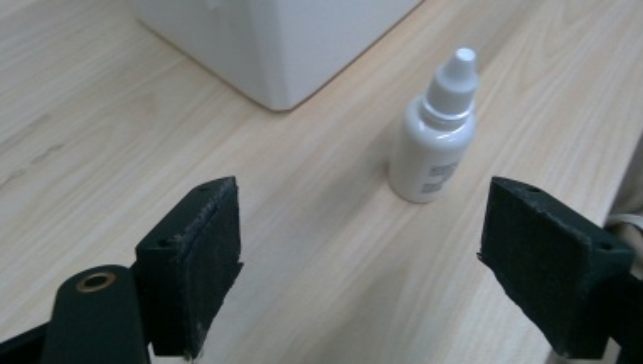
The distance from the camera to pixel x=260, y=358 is 16 centimetres.
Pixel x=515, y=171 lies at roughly 20 centimetres from the camera.
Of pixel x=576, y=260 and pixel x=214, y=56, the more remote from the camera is pixel x=214, y=56.
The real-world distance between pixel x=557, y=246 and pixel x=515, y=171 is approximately 14 centimetres.
